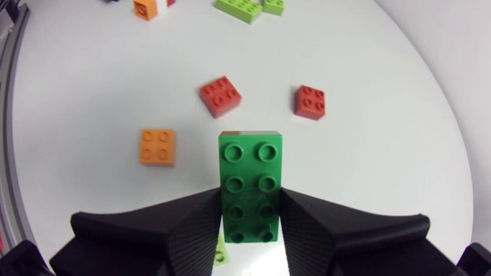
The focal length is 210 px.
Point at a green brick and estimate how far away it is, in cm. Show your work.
Location: (250, 182)
Edges: (220, 187), (280, 187)
Size in the image = 280 - 220 = 60 px
Actual size ≈ 3.0 cm
Depth = focal length * actual size / size in the image = 210 * 3.0 / 60 = 10.5 cm
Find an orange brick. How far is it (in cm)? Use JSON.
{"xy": [157, 146], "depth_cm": 17.0}
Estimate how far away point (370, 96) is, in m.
0.281
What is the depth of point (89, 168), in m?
0.162
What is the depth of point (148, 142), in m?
0.169
